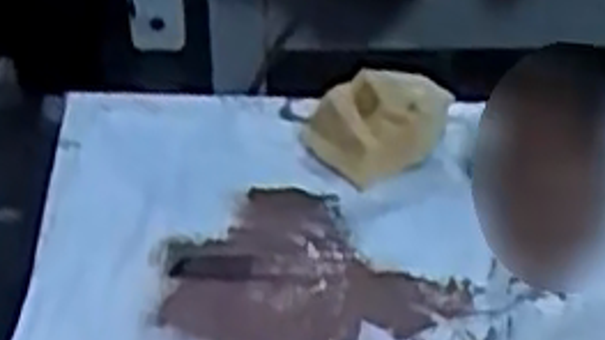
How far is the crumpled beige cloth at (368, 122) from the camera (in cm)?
77.7
